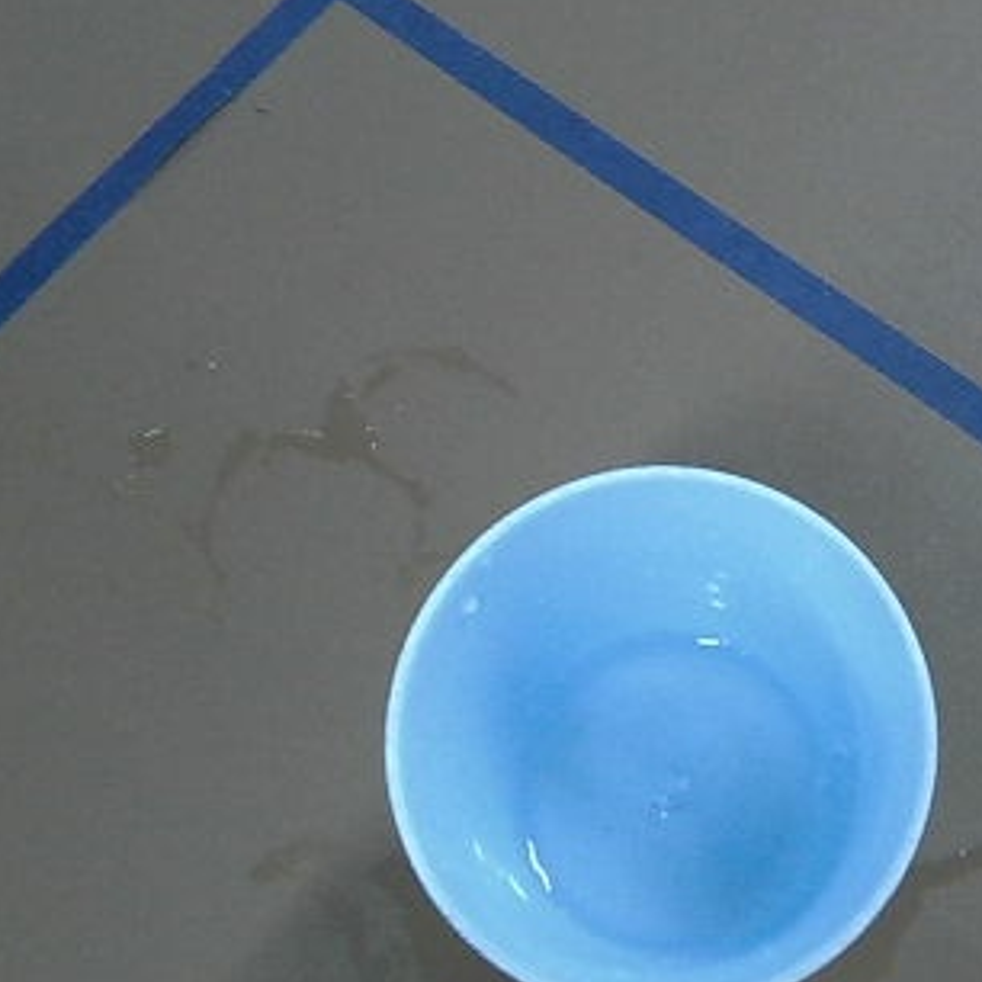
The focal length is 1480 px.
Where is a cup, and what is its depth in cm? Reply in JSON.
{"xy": [659, 717], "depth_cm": 28.2}
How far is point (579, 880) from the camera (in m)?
0.274
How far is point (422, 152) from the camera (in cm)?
33.0
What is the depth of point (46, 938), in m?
0.282
